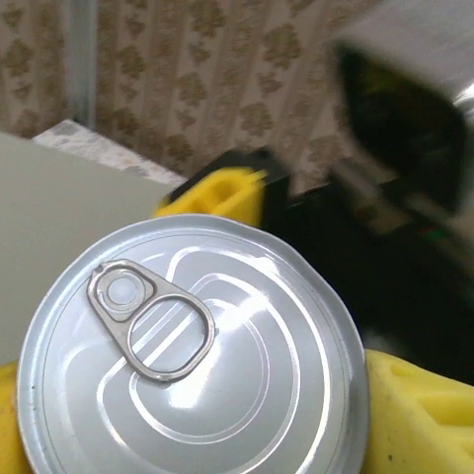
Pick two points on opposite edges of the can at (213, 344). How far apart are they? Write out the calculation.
Actual size ≈ 7.4 cm
Opposite edges: (24, 344), (360, 344)
Size in the image = 360 - 24 = 336 px
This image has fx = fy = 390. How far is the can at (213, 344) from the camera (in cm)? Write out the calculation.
Depth = focal length · actual size / size in the image = 390 · 7.4 / 336 = 8.6 cm
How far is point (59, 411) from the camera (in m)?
0.076
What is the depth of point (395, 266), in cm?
12.2
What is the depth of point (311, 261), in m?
0.163
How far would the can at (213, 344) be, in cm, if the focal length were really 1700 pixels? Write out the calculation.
Depth = focal length · actual size / size in the image = 1700 · 7.4 / 336 = 37.4 cm
